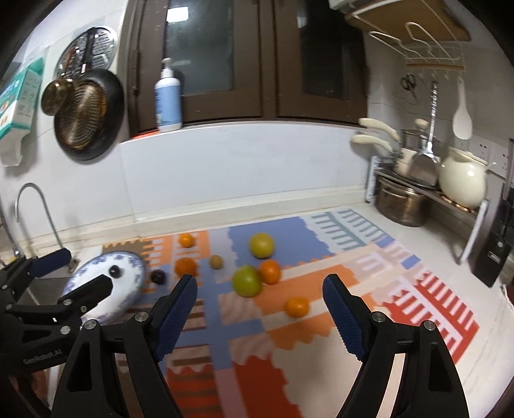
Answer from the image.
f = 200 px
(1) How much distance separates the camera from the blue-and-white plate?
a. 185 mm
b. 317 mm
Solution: b
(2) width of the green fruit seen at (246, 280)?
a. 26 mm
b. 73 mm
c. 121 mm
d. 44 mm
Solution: d
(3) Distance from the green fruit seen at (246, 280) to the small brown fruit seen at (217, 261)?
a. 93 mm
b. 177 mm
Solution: a
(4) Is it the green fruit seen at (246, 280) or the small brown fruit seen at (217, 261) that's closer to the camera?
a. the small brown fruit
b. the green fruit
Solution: b
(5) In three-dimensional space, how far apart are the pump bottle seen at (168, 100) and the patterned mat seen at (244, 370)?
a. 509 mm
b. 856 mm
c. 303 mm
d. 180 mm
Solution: a
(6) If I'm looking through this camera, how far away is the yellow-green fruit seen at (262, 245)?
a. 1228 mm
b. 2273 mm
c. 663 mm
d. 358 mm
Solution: d
